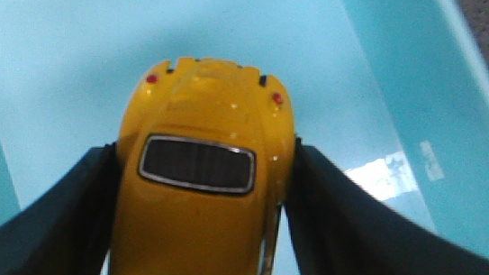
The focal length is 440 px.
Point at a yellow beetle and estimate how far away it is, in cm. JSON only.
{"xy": [205, 148], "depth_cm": 10.1}
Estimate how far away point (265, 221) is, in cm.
10.3
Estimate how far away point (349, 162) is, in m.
0.25
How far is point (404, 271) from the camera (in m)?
0.06
